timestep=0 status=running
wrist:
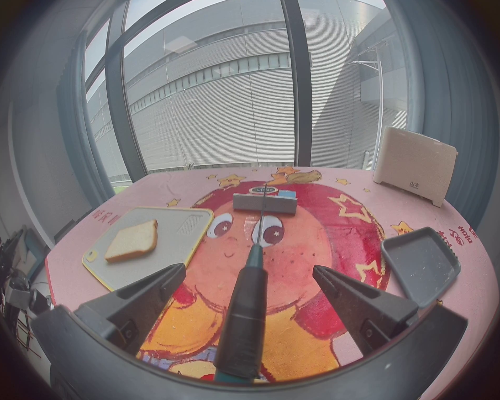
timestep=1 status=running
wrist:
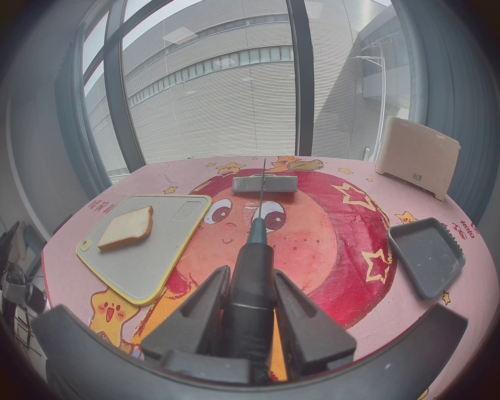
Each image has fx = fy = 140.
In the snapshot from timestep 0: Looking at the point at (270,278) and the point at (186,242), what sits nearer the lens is the point at (270,278).
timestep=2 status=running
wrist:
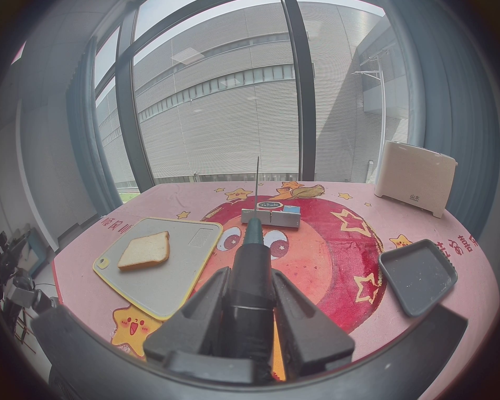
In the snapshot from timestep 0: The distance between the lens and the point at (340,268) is 131mm.
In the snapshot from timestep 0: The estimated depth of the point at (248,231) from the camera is 207mm.
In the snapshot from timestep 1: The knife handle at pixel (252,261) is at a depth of 67mm.
